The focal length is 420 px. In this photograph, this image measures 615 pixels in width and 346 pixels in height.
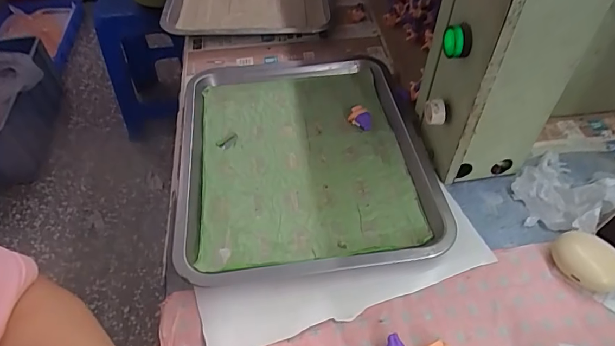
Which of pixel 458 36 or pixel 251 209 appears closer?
pixel 458 36

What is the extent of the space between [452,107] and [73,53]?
8.634 feet

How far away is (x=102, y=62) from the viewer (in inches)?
88.31

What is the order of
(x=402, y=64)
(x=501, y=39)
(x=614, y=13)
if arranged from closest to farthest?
(x=501, y=39) < (x=614, y=13) < (x=402, y=64)

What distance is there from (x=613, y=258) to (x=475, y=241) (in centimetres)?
11.6

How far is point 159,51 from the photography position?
6.483 ft

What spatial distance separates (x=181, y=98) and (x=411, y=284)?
383 millimetres

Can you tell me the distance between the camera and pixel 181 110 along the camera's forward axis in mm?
559

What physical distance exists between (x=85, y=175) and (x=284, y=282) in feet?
4.57

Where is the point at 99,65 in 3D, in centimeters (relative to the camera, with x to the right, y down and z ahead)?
(-109.5, -56.7, 222.5)

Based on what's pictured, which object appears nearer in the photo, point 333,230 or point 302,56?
point 333,230

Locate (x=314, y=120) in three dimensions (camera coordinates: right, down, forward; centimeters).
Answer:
(0.9, -6.7, 53.9)

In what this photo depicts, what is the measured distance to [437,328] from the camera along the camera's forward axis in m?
0.36

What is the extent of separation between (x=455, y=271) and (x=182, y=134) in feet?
1.14

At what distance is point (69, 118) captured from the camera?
179.8 centimetres

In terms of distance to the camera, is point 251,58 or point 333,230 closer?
point 333,230

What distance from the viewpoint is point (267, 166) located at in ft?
1.58

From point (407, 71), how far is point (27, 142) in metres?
1.49

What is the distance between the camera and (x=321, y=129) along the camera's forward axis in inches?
20.82

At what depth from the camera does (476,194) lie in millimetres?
458

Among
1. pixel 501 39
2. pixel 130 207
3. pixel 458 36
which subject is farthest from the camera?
pixel 130 207

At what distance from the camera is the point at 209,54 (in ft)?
2.13

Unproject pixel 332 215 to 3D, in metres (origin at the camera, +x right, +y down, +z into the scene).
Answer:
(0.026, 0.043, 0.435)
